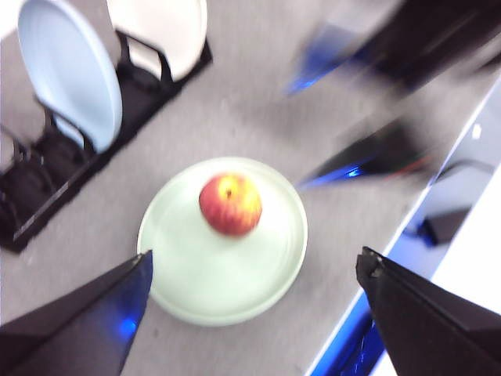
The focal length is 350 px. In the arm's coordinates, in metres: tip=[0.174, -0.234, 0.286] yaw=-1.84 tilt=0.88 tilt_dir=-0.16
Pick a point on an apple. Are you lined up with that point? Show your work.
Apple: pixel (231, 204)
Going straight down, the gripper lands at: (296, 345)
Offset right in the picture: about -0.056 m
Offset up in the picture: about 0.131 m
Picture right, in the arm's axes = (cos(yaw), sin(yaw)) = (cos(-1.84), sin(-1.84)) = (-0.266, -0.964)
Picture up, in the arm's axes = (-sin(yaw), cos(yaw)) = (0.964, -0.266)
Move = offset right * picture right + offset up * picture up = -0.056 * (-0.266, -0.964) + 0.131 * (0.964, -0.266) = (0.141, 0.019) m
Goal = tip + move = (0.174, -0.234) + (0.141, 0.019) = (0.315, -0.215) m
Length of the move = sqrt(0.141^2 + 0.019^2) = 0.142 m
Lined up (within 0.02 m)? 0.142 >= 0.02, so no
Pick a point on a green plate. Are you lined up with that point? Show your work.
Green plate: pixel (196, 289)
Going straight down, the gripper lands at: (296, 345)
Offset right in the picture: about -0.111 m
Offset up in the picture: about 0.061 m
Picture right, in the arm's axes = (cos(yaw), sin(yaw)) = (cos(-1.84), sin(-1.84)) = (-0.266, -0.964)
Picture up, in the arm's axes = (-sin(yaw), cos(yaw)) = (0.964, -0.266)
Move = offset right * picture right + offset up * picture up = -0.111 * (-0.266, -0.964) + 0.061 * (0.964, -0.266) = (0.088, 0.091) m
Goal = tip + move = (0.174, -0.234) + (0.088, 0.091) = (0.262, -0.143) m
Length of the move = sqrt(0.088^2 + 0.091^2) = 0.127 m
Lined up (within 0.02 m)? 0.127 >= 0.02, so no
